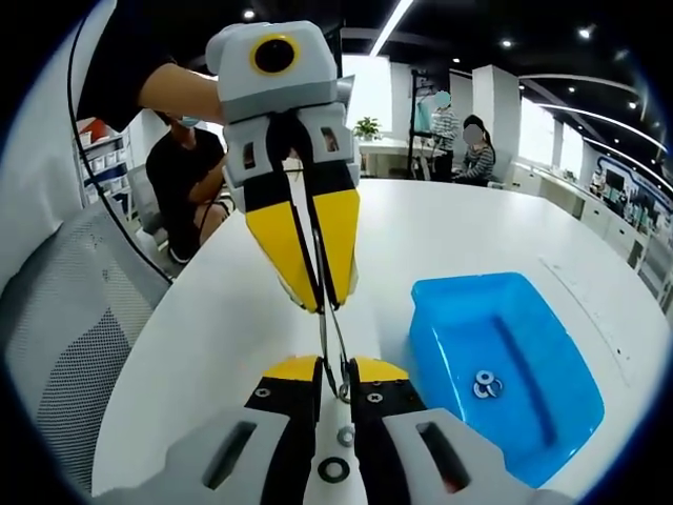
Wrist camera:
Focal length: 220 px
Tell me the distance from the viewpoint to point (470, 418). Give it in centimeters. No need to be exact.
10 centimeters.
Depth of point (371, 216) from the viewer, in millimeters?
393 millimeters.
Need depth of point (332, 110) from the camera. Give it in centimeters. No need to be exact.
12 centimeters.
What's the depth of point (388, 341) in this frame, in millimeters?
173 millimeters.
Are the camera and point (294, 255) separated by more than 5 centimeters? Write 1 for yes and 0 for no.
1
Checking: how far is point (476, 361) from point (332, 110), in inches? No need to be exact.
9 inches.
